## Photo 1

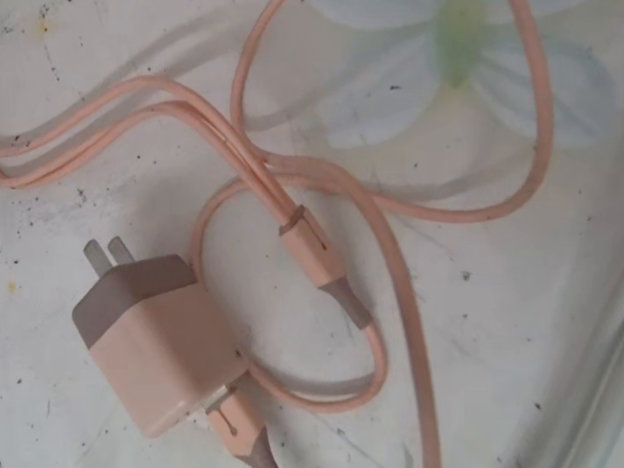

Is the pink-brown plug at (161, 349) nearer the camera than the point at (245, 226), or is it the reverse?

The pink-brown plug at (161, 349)

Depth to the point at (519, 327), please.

About 19.5 cm

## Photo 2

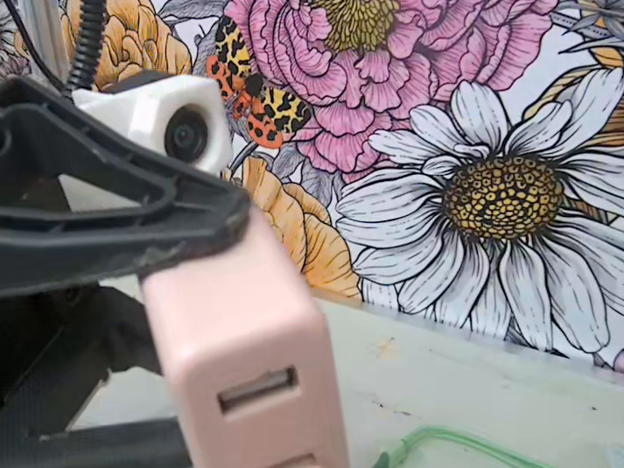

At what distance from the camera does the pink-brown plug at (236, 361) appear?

About 8.8 cm

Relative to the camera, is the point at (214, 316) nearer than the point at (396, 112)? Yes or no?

Yes

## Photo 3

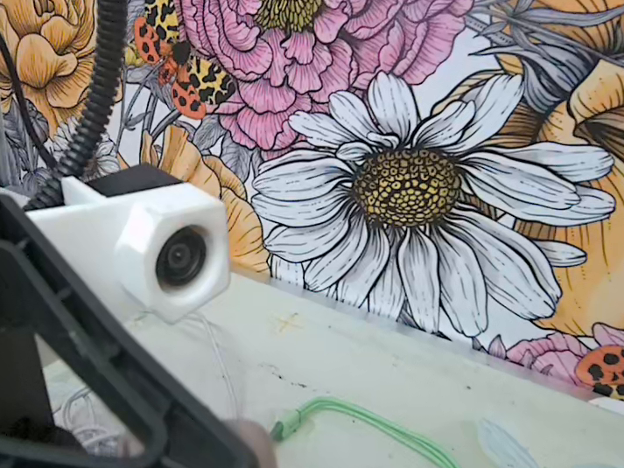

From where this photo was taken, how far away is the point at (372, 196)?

About 63.3 cm

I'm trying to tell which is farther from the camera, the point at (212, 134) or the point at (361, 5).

The point at (212, 134)

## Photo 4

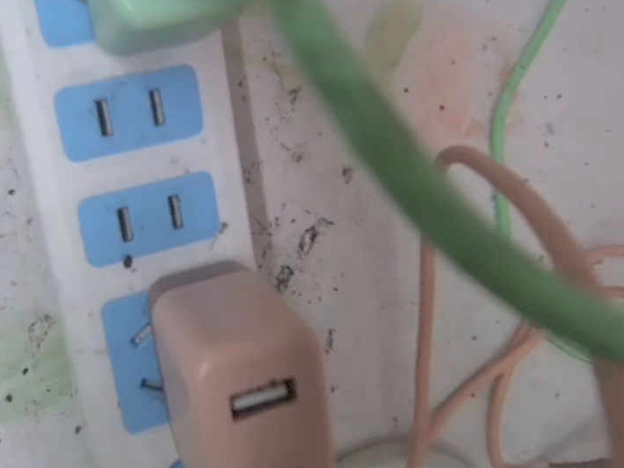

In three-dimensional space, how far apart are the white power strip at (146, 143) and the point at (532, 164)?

About 14.1 cm

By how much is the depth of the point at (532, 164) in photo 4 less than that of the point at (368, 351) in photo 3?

36.8 cm

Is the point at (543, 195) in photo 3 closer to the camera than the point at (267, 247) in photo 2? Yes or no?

No

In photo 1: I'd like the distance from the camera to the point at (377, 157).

About 20.4 cm

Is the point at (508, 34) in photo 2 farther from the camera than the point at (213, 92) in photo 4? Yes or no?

Yes

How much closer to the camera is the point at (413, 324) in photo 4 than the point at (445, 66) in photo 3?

35.5 cm

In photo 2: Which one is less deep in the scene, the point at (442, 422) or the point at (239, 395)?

The point at (239, 395)

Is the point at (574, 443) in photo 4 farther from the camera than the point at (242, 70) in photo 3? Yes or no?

No

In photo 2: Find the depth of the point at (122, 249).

About 9.9 cm

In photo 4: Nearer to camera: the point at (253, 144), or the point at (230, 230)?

The point at (230, 230)

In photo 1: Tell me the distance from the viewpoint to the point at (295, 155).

About 20.9 cm

